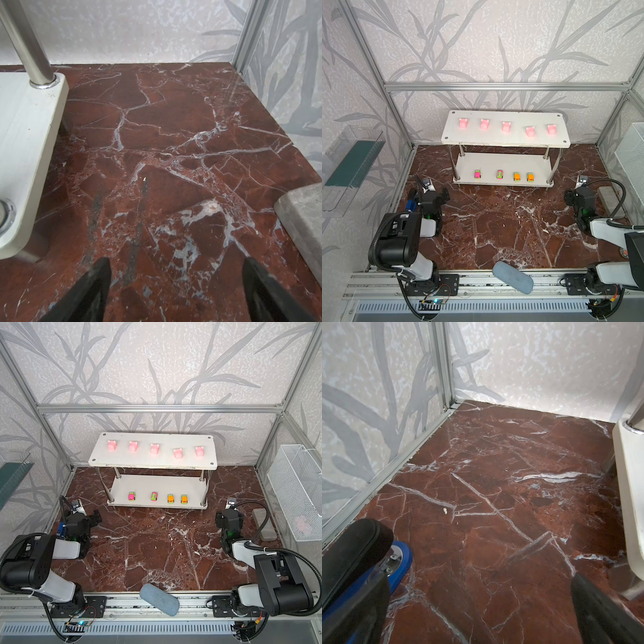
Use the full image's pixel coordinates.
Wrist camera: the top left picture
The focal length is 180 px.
> depth from camera for the point at (52, 146)
Use centimeters.
18.3
> The point at (297, 165) is how far from the camera (centimeters)?
25.4
> What is the depth separation between the point at (217, 99) and the point at (264, 71), the farther of the two (centimeters)?
6.0
> In this picture, how far from the camera is the point at (115, 164) (centimeters)?
24.0
> I want to know how far the point at (231, 261) is from the camera. Use centimeters.
17.7
> Depth of the point at (157, 134) from the viewer (centimeters)?
27.6
> Judging from the image, how far is the point at (115, 164) from the point at (264, 71) (centimeters)?
38.7
